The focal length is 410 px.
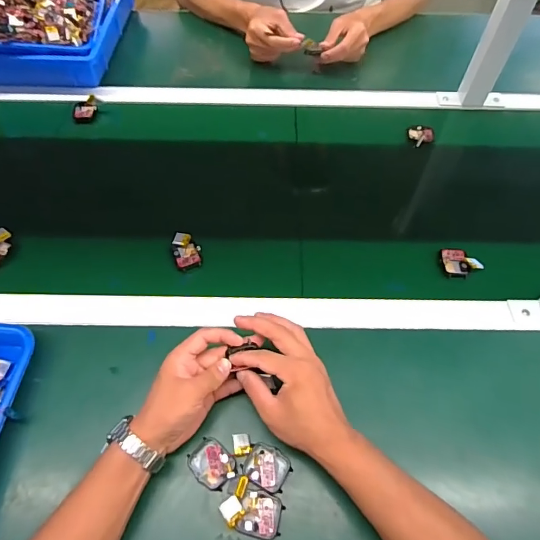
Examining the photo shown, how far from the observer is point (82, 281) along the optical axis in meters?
0.605

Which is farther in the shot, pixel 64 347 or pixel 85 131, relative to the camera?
pixel 85 131

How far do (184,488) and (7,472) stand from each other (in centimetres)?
18.4

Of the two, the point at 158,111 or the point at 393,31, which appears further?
the point at 393,31

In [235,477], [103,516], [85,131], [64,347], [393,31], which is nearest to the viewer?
[103,516]

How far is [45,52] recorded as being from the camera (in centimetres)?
70.8

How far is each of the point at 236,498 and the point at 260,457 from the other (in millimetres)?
44

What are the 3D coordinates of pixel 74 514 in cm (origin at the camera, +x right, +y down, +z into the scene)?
(-16.9, 21.2, 35.9)

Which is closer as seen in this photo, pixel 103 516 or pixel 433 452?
pixel 103 516

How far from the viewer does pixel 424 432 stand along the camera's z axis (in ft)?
1.507

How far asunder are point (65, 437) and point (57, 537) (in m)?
0.119

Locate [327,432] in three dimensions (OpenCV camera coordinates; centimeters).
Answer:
(5.3, 14.8, 38.0)

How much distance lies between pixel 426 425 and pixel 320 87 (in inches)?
25.64

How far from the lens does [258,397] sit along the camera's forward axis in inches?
16.00

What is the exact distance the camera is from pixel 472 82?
704 millimetres

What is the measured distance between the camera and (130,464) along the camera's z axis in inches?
15.05

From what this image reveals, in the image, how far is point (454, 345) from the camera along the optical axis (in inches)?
20.07

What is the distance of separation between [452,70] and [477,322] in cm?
60.4

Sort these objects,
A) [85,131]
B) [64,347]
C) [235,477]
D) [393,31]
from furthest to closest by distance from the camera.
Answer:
[393,31]
[85,131]
[64,347]
[235,477]

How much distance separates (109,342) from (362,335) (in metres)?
0.305

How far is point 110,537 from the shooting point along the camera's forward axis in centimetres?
36.6

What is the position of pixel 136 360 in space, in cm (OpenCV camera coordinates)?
(-15.9, 10.7, 49.3)

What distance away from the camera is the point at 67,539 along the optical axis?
0.348 m
